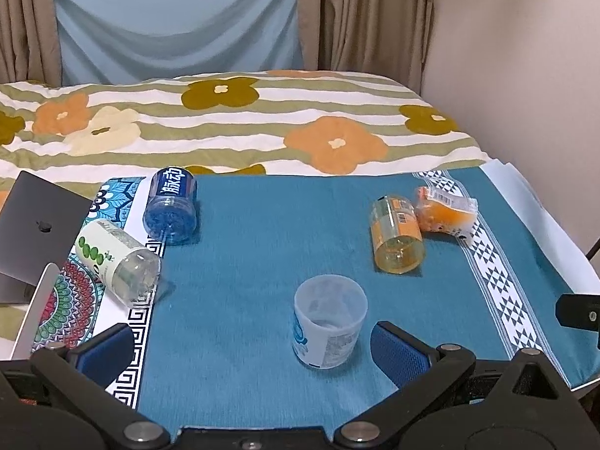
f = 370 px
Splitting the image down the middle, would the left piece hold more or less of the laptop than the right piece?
more
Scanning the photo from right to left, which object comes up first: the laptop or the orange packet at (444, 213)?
the orange packet
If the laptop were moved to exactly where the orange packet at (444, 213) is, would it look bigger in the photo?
yes
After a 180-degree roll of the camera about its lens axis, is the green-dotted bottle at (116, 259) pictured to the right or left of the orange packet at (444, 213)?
right
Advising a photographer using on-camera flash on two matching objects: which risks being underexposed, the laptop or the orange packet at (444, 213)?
the laptop
